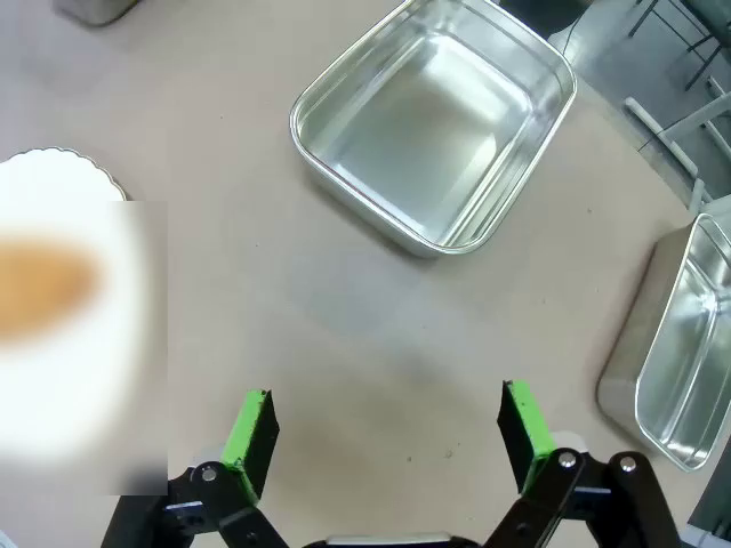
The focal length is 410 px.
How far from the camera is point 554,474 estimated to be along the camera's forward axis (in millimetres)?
89

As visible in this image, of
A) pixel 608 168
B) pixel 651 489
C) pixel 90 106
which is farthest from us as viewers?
pixel 608 168

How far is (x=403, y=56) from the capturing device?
0.875ft

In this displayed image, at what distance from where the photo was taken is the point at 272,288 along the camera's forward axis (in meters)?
0.245

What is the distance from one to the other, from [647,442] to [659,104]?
72.77 inches

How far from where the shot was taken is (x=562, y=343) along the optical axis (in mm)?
264

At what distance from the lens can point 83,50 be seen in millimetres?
248

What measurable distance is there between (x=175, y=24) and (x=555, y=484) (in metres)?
0.369

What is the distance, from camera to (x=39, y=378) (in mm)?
210

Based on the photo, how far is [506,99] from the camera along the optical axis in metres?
0.278

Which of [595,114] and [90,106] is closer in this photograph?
[90,106]

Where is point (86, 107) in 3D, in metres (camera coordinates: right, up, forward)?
(-0.213, 0.133, 0.243)

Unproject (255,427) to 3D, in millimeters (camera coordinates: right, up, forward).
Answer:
(-35, -46, 121)

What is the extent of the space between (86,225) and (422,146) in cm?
23.1

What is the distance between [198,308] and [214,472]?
0.519 feet

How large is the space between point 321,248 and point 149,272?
0.366 ft

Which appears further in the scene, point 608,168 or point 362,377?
point 608,168

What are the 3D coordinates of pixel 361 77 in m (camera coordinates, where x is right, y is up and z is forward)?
(-0.003, 0.132, 0.243)

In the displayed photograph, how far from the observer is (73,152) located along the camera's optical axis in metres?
0.225

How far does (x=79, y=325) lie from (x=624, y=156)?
0.432 m

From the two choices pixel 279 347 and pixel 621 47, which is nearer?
pixel 279 347

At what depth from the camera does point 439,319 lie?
0.255 meters

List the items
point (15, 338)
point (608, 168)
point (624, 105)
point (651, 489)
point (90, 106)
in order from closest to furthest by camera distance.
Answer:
point (651, 489) < point (15, 338) < point (90, 106) < point (608, 168) < point (624, 105)
